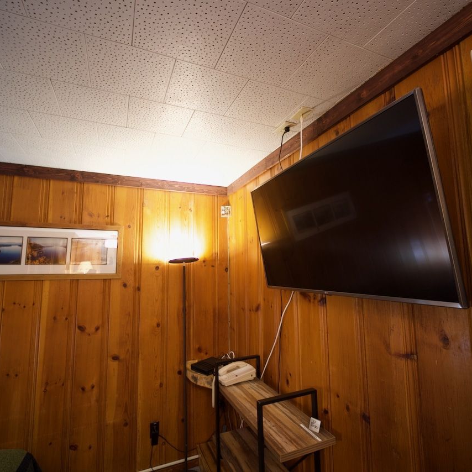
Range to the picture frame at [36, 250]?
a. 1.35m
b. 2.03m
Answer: b. 2.03m
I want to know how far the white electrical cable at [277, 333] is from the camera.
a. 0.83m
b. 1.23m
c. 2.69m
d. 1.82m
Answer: d. 1.82m
